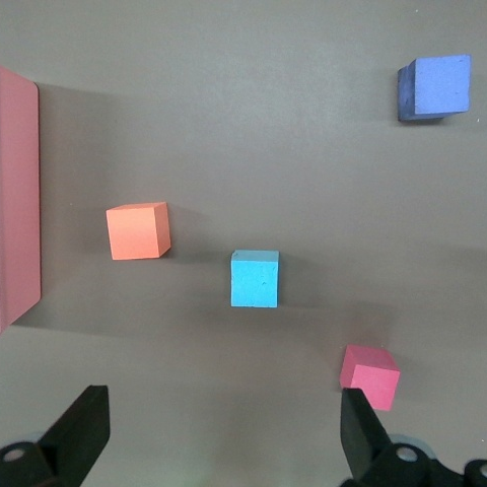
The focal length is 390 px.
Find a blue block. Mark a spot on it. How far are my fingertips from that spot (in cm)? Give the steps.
Where the fingertips would meet: at (227, 396), depth ≈ 16.4 cm
Blue block: at (434, 83), depth ≈ 42.7 cm
Ahead = object depth - fingertip depth = 42.7 - 16.4 = 26.3 cm
Right of the fingertips ≈ 21.1 cm
Down from the fingertips ≈ -24.2 cm
Distance = sqrt(ahead^2 + right^2 + down^2) = sqrt(26.3^2 + 21.1^2 + (-24.2)^2) = 41.5 cm
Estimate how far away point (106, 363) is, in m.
0.58
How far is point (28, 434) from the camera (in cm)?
61.1
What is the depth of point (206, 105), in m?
0.50
